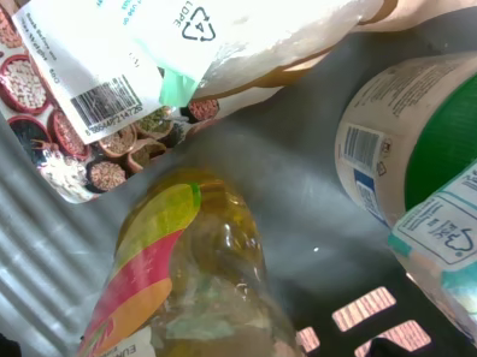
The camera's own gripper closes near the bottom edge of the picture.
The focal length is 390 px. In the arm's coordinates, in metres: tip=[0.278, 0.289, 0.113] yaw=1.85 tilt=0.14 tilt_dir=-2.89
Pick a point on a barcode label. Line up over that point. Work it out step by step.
Barcode label: at (109, 101)
Spot straight below the gripper: (183, 230)
Error right in the picture ~ -0.027 m
Error up in the picture ~ 0.058 m
Picture right, in the arm's axes = (cos(yaw), sin(yaw)) = (cos(1.85), sin(1.85)) = (-0.276, 0.961)
Picture up, in the arm's axes = (-sin(yaw), cos(yaw)) = (-0.961, -0.276)
Move = error right * picture right + error up * picture up = -0.027 * (-0.276, 0.961) + 0.058 * (-0.961, -0.276) = (-0.048, -0.042) m
Target = tip + move = (0.278, 0.289) + (-0.048, -0.042) = (0.230, 0.247) m
Distance to move = sqrt((-0.048)**2 + (-0.042)**2) = 0.064 m
Lined up already (within 0.02 m)? 0.064 >= 0.02, so no
